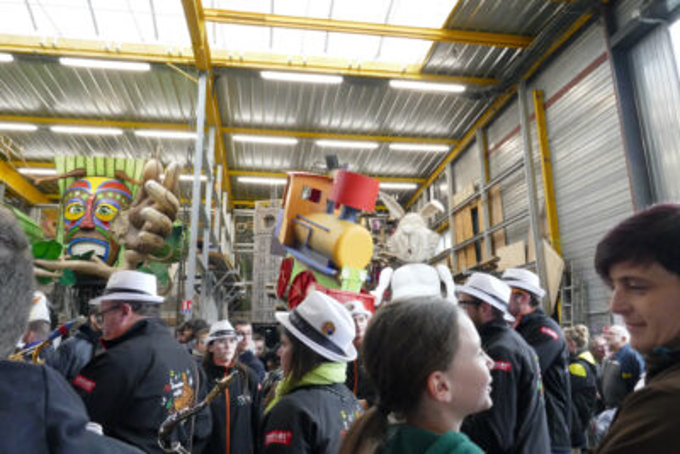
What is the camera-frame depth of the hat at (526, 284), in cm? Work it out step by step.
Edges: (501, 274), (545, 292)
Physical span across the view ≈ 26.8 cm
Span in the image = √((545 − 501)² + (292 − 274)²) = 48 px
Focal length ≈ 470 px
Depth = focal length × physical span / span in the image = 470 × 26.8 / 48 = 262.4 cm
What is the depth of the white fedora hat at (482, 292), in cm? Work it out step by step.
Edges: (457, 286), (514, 320)
Physical span across the view ≈ 30.3 cm
Span in the image = √((514 − 457)² + (320 − 286)²) = 66 px
Depth = focal length × physical span / span in the image = 470 × 30.3 / 66 = 215.8 cm
